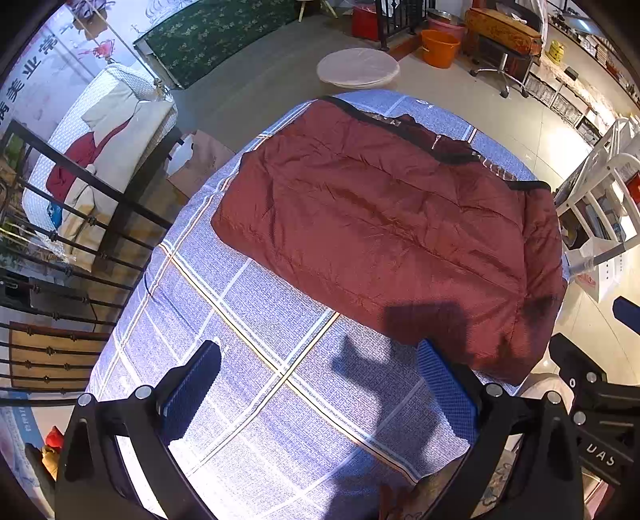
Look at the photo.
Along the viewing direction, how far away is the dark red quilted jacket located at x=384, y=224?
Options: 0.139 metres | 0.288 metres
0.288 metres
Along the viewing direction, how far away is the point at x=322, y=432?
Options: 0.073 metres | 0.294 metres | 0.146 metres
0.294 metres
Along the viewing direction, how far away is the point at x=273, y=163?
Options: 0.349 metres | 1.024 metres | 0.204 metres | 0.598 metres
0.349 metres
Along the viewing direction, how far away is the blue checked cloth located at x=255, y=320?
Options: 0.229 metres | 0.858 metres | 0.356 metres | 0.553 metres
0.356 metres
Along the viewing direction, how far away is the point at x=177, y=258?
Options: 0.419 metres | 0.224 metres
0.419 metres
